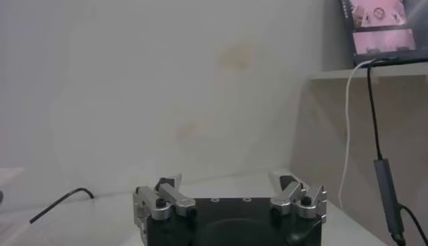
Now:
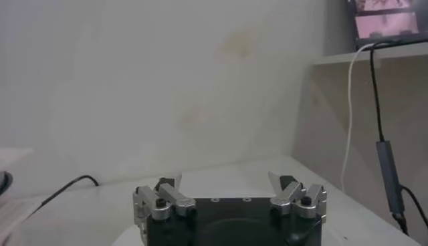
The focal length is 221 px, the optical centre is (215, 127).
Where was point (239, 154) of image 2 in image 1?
[236, 168]
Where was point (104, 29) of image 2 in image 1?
[104, 42]
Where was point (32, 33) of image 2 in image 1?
[33, 46]
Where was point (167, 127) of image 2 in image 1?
[165, 140]
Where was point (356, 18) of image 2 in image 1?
[354, 34]
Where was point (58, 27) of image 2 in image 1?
[58, 40]
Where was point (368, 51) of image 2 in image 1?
[366, 69]
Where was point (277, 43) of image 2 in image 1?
[275, 58]
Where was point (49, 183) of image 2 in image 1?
[43, 195]
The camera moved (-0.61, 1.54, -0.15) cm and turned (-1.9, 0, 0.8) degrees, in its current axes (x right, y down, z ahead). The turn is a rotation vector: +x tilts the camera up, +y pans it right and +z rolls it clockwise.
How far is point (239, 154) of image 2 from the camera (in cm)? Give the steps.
Match in image 1: (236, 168)
Lens distortion: small
Corrected for the turn = (236, 168) rotated by (1.9, 0, -0.8) degrees = (236, 160)
Shift in y = 160 - 154 = 6 px, too small to triangulate
Depth: about 64.0 cm
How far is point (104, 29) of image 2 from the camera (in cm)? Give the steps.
Match in image 1: (104, 42)
Lens distortion: small
Corrected for the turn = (104, 42) rotated by (1.9, 0, -0.8) degrees = (101, 35)
Shift in y = 35 - 29 = 6 px, too small to triangulate
Depth: about 51.5 cm
